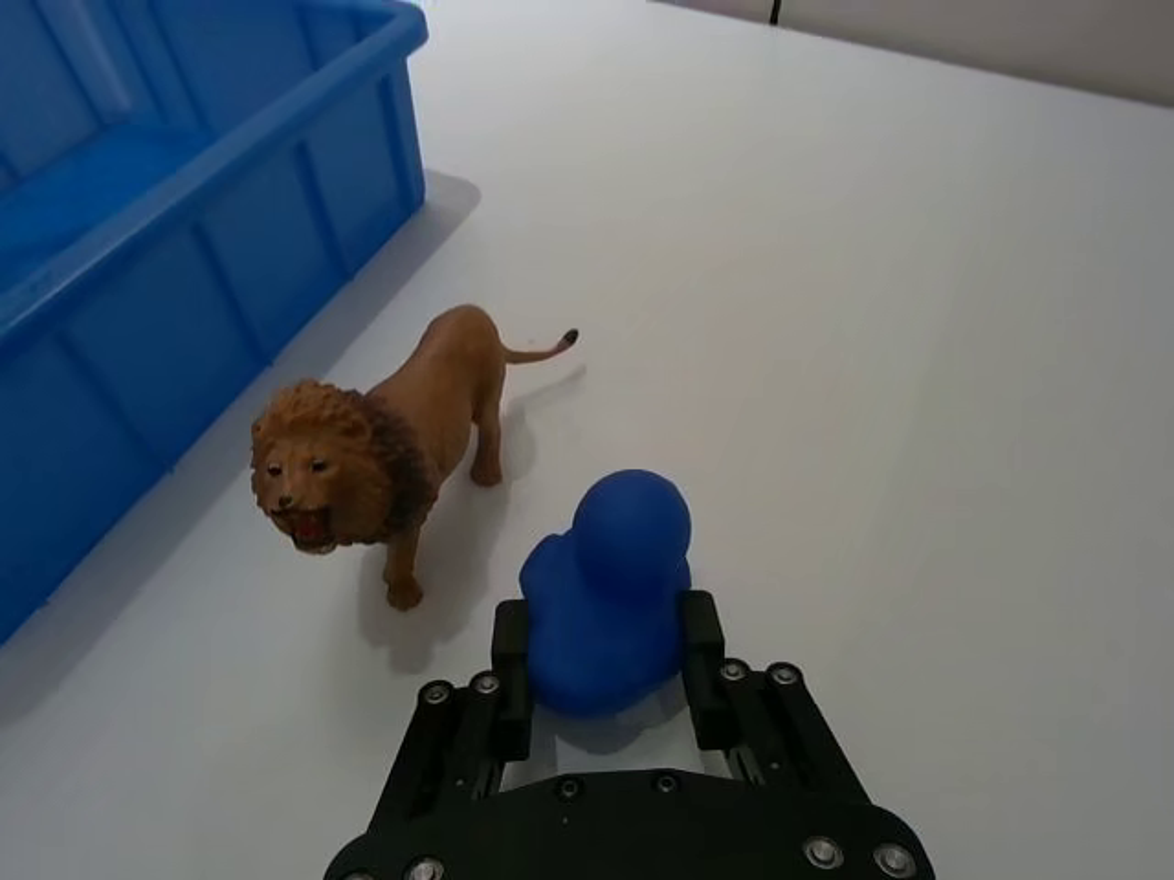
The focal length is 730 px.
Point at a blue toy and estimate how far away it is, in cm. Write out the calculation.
Location: (600, 585)
Edge pixels: (521, 590), (677, 595)
Size in the image = √((677 − 521)² + (595 − 590)²) = 156 px
Actual size ≈ 3.6 cm
Distance = focal length × actual size / size in the image = 730 × 3.6 / 156 = 16.8 cm
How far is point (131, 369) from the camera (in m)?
0.187
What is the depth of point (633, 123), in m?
0.347
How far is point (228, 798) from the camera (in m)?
0.158
